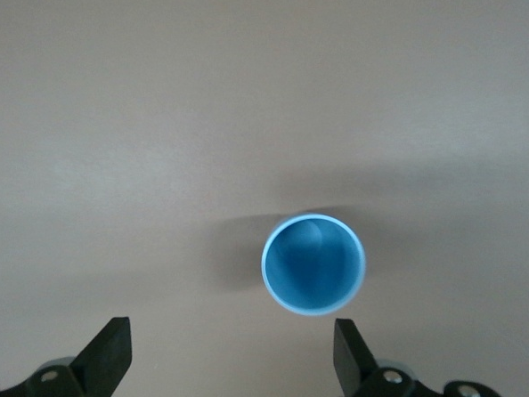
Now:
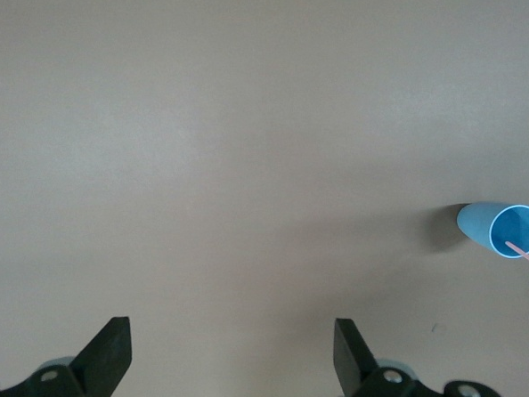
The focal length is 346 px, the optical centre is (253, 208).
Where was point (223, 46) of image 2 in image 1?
[246, 48]
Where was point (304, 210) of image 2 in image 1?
[371, 306]
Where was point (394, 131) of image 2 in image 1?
[516, 181]
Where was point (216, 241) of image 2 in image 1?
[231, 355]
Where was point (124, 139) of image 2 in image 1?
[84, 193]
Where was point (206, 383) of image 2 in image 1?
out of view
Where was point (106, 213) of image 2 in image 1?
[54, 309]
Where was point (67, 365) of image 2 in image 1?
on the gripper
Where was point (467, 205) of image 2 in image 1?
out of view
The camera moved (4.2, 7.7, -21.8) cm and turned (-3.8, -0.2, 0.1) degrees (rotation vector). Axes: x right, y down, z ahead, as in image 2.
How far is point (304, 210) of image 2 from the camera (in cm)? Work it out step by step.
In image 1: (371, 306)
Lens distortion: small
Corrected for the turn = (371, 306) rotated by (3.8, 0.2, -0.1) degrees = (371, 282)
Shift in y = 282 − 210 = 72 px
Pixels from centre = 282 − 208 = 74 px
Depth = (focal length × move down − pixels from centre × move ahead) / shift = (346 × 7.7 − 74 × (-21.8)) / 72 = (2664.2 − (-1613.2)) / 72 = 4277.4 / 72 = 59.4 cm
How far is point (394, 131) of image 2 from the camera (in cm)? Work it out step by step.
In image 1: (516, 181)
Lens distortion: small
Corrected for the turn = (516, 181) rotated by (3.8, 0.2, -0.1) degrees = (520, 157)
Shift in x = 520 − 394 = 126 px
Pixels from centre = 520 − 253 = 267 px
Depth = (focal length × move right − pixels from centre × move ahead) / shift = (346 × 4.2 − 267 × (-21.8)) / 126 = (1453.2 − (-5820.6)) / 126 = 7273.8 / 126 = 57.7 cm
